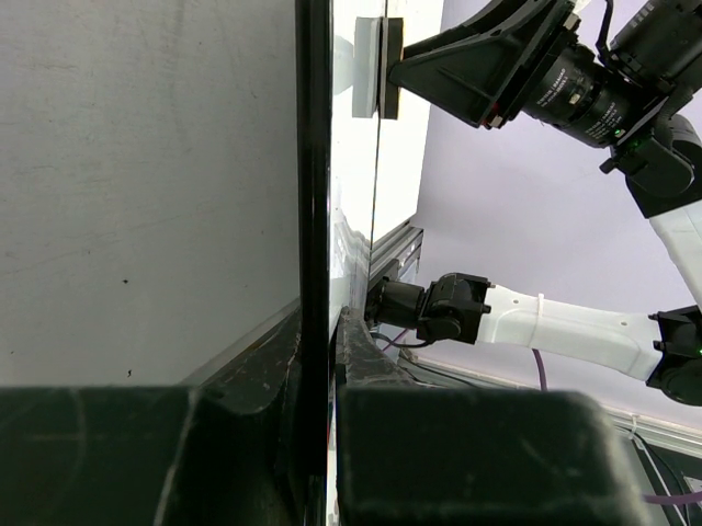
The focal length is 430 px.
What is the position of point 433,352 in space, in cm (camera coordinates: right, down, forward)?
(18.6, 17.4, 87.8)

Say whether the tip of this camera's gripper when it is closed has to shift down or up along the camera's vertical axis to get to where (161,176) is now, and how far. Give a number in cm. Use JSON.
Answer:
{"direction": "up", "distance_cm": 5.8}

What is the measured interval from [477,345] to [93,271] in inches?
31.04

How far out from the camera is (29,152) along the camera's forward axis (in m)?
0.140

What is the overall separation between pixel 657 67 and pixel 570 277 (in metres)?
0.521

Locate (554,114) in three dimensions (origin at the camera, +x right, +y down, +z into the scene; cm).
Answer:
(17.5, -12.6, 35.2)

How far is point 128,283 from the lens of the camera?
0.624 ft

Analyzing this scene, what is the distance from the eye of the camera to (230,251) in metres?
0.259

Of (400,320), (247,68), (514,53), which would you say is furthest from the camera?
(400,320)

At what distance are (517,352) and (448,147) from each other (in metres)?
0.414

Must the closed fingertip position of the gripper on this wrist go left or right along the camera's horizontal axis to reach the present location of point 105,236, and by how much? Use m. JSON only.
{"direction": "left", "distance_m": 0.091}

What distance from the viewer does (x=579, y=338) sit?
0.496 meters

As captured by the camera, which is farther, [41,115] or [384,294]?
[384,294]

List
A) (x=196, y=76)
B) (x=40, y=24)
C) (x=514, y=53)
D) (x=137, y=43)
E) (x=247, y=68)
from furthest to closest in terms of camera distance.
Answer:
(x=514, y=53), (x=247, y=68), (x=196, y=76), (x=137, y=43), (x=40, y=24)

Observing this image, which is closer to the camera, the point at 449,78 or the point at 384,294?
the point at 449,78

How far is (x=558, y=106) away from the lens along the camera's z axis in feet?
1.131

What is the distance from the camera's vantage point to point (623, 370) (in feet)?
1.606

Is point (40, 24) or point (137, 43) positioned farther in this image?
point (137, 43)

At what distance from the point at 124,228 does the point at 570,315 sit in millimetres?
495

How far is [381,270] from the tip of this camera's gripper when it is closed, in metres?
0.470

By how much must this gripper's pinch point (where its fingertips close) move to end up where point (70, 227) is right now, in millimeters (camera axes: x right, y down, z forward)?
(-96, -32, 9)

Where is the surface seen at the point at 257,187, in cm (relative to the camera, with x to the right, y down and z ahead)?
(-5.4, -5.0, 27.3)

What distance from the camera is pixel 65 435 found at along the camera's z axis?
32 mm

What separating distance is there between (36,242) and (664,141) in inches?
16.43

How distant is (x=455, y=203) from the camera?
2.656ft

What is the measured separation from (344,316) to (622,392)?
834mm

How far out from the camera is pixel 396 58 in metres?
0.323
